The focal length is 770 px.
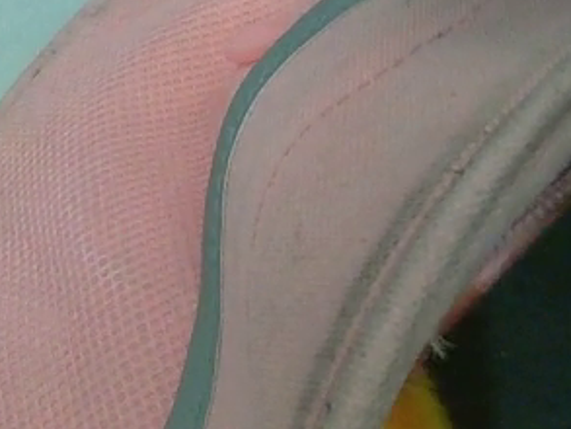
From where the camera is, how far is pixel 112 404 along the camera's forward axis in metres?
0.143

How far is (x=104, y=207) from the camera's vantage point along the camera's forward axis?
0.158 meters

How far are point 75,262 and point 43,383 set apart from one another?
0.025 meters

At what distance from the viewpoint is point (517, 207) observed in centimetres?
8.3

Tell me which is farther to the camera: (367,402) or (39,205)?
(39,205)

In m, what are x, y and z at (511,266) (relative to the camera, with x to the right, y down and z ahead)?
(0.025, 0.006, 0.087)

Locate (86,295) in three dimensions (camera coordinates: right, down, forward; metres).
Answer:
(-0.040, 0.016, 0.152)

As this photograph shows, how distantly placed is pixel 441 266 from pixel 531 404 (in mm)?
21

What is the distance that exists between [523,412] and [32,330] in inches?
3.95

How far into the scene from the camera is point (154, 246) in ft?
0.508

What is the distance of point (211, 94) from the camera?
0.168m

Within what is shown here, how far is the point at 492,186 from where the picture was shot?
0.266 ft

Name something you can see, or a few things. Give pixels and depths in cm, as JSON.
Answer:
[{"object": "student bag", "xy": [34, 299], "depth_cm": 15.2}]

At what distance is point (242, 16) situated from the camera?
0.173 metres

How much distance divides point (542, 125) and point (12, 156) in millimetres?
119

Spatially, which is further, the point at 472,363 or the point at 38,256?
the point at 38,256

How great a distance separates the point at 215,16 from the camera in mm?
173
